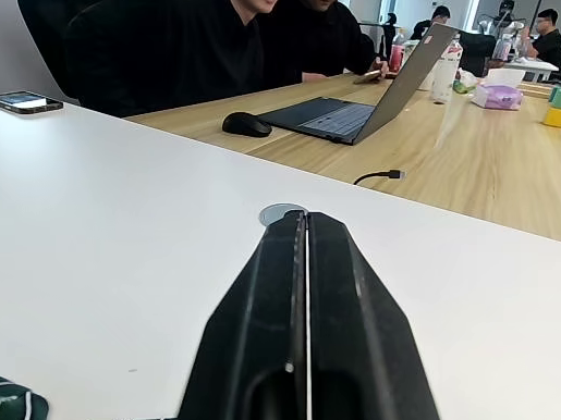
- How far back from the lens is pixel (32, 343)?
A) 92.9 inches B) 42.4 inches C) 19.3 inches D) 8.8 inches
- D) 8.8 inches
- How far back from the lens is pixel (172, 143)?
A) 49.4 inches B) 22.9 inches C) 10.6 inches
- B) 22.9 inches
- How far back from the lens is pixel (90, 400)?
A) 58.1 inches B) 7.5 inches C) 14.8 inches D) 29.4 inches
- B) 7.5 inches
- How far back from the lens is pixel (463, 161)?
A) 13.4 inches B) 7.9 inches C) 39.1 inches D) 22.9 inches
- D) 22.9 inches
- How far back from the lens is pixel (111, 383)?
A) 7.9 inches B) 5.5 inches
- A) 7.9 inches
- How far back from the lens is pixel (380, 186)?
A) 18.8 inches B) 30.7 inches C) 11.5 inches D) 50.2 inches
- A) 18.8 inches
